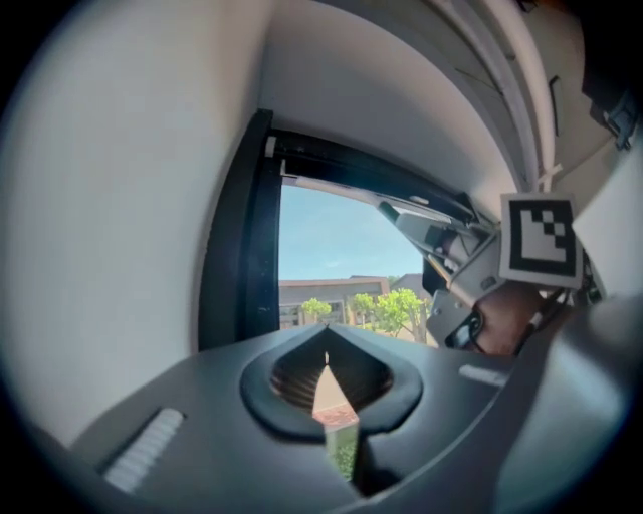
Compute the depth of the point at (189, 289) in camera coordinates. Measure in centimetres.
It's roughly 10.5 centimetres from the lens.
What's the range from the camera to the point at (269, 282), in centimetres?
Roughly 17.1 centimetres.
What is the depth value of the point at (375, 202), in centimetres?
Roughly 23.3 centimetres.
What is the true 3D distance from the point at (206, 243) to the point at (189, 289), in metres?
They're about 0.051 metres apart.
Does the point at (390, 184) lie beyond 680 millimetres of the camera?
no
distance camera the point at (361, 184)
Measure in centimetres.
About 30.6 centimetres from the camera.
